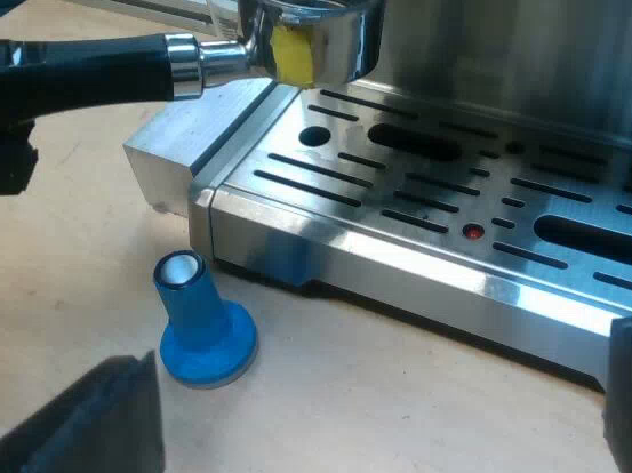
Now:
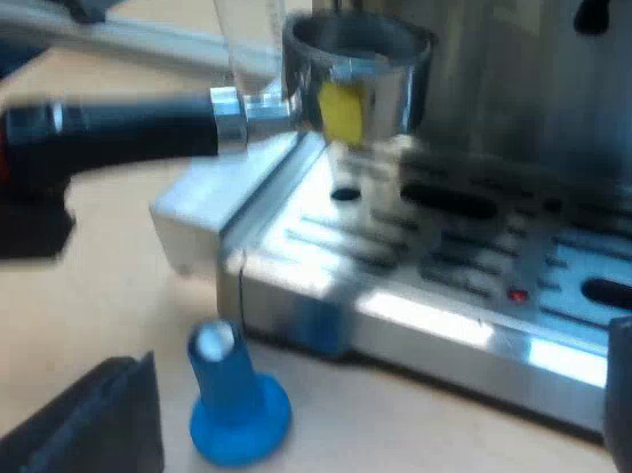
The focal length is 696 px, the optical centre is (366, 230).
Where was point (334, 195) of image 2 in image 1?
[304, 136]
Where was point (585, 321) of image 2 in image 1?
[536, 257]
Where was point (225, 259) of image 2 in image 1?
[196, 195]
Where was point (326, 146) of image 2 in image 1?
[299, 89]
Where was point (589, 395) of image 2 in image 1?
[534, 324]
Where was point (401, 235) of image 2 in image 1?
[367, 175]
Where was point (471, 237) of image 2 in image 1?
[434, 177]
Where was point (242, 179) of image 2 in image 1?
[216, 120]
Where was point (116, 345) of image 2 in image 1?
[95, 274]
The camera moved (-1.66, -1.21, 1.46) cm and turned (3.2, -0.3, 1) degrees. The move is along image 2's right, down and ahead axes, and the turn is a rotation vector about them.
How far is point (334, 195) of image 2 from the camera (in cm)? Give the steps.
Match in image 1: (304, 136)
Lens distortion: small
Without the rotation = (304, 136) rotated by (-3.2, 0.3, -1) degrees = (307, 176)
Parallax in x = 307 − 334 = -27 px
Pixels from centre = 307 − 366 = -59 px
Depth = (focal length × move right − pixels from centre × move ahead) ÷ parallax = (696 × (-1.66) − (-59) × 1.46) ÷ (-27) = (-1155.36 − (-86.14)) ÷ (-27) = -1069.22 ÷ (-27) = 39.6 cm
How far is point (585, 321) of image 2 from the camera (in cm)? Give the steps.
Match in image 1: (536, 257)
Lens distortion: small
Without the rotation = (536, 257) rotated by (-3.2, 0.3, -1) degrees = (541, 293)
Parallax in x = 541 − 585 = -44 px
Pixels from centre = 541 − 366 = 175 px
Depth = (focal length × move right − pixels from centre × move ahead) ÷ parallax = (696 × (-1.66) − 175 × 1.46) ÷ (-44) = (-1155.36 − 255.5) ÷ (-44) = -1410.86 ÷ (-44) = 32.1 cm
